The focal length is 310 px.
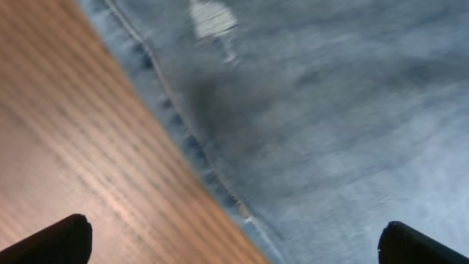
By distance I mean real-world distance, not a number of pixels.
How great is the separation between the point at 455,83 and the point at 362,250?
0.366 feet

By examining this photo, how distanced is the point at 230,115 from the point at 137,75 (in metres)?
0.05

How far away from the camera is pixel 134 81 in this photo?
0.16 meters

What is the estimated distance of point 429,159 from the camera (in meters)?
0.17

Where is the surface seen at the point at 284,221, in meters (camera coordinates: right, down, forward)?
(0.030, 0.053, 0.182)

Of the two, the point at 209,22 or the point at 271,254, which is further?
the point at 271,254

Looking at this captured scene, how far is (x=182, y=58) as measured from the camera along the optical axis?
15.3 cm

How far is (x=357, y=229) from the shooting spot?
18.6 centimetres

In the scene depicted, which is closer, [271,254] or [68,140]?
[68,140]

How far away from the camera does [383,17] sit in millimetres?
152

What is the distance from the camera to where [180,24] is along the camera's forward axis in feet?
0.49

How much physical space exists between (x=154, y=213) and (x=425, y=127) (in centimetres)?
16.1

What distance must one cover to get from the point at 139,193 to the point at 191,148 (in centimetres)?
4.0

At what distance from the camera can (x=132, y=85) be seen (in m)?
0.16

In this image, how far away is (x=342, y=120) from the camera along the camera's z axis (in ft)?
0.55

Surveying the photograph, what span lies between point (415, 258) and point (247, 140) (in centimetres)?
10.2

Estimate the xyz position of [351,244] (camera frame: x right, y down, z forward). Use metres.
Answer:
(0.072, 0.070, 0.189)

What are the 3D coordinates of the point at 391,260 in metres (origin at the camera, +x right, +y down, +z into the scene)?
(0.046, 0.038, 0.090)

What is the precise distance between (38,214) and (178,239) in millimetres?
80

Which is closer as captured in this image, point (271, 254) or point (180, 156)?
point (180, 156)

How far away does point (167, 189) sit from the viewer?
173 millimetres
